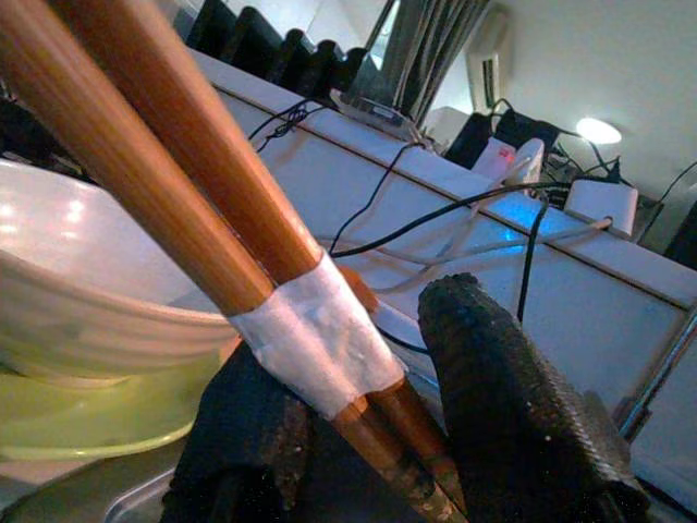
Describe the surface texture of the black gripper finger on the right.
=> Rough and ridged
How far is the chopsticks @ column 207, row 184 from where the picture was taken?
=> The chopsticks @ column 207, row 184 sits about 58 mm away.
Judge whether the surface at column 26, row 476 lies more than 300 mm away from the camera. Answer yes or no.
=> No.
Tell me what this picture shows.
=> A dark gripper holds two brown wooden sticks bound with white tape, beside a white bowl on a green dish, with cables running over a white surface behind.
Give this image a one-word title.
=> Chopsticks
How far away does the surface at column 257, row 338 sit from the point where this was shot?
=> Close to 64 mm.
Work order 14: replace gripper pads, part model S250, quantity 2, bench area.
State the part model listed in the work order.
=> S250
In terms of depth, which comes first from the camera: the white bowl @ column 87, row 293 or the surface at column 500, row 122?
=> The white bowl @ column 87, row 293.
